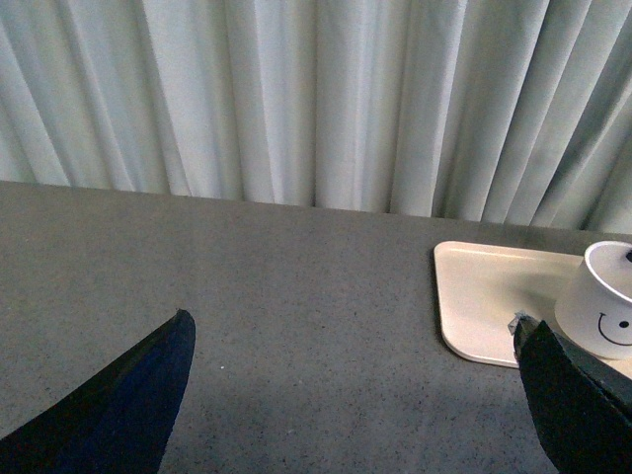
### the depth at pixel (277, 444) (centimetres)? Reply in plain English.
The depth is 32 cm.

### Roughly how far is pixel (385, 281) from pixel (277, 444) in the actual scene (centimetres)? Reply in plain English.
approx 25 cm

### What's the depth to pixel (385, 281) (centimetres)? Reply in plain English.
Close to 51 cm.

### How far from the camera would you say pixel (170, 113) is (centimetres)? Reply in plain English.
Roughly 61 cm.

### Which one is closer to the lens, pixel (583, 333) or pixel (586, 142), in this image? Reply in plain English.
It looks like pixel (583, 333) is nearer.

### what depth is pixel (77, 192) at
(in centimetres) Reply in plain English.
Its depth is about 74 cm.

